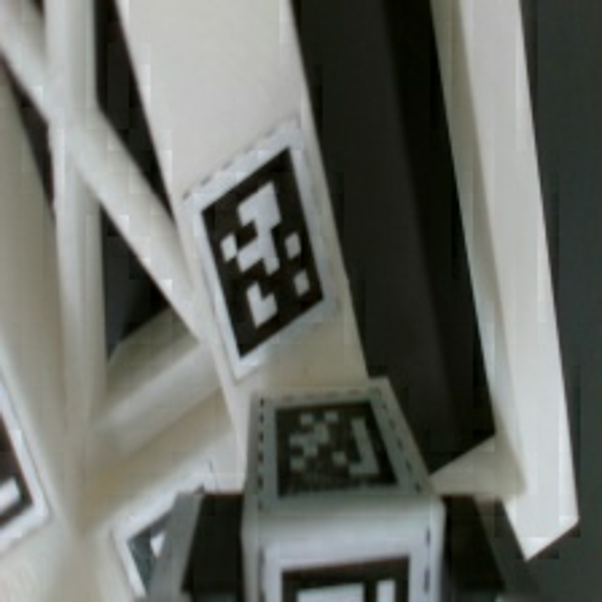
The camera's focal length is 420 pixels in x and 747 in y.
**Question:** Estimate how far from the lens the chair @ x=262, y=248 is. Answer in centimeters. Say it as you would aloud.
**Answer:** Nine centimetres

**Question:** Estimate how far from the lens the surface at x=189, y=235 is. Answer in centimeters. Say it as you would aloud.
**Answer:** Nine centimetres

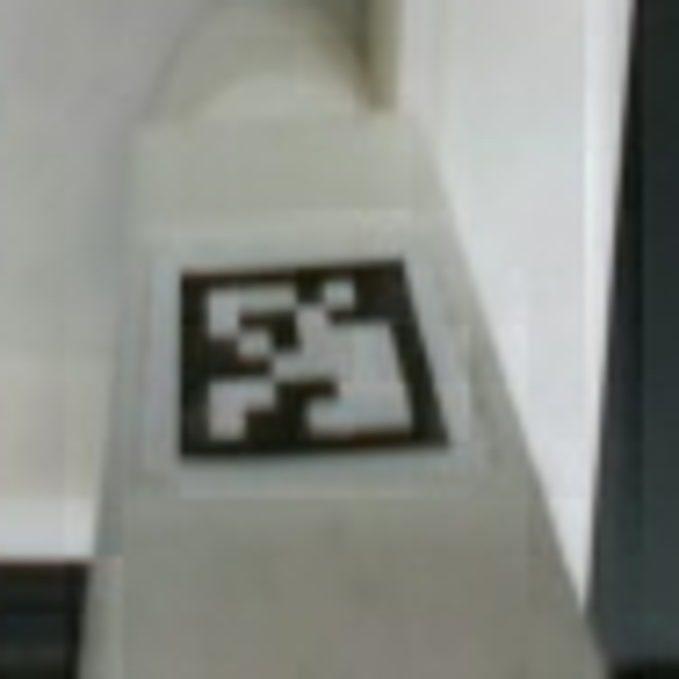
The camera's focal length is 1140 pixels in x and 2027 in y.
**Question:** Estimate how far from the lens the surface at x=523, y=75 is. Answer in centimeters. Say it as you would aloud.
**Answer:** Twelve centimetres

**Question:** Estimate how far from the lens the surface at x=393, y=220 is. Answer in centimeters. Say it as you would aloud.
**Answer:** Ten centimetres

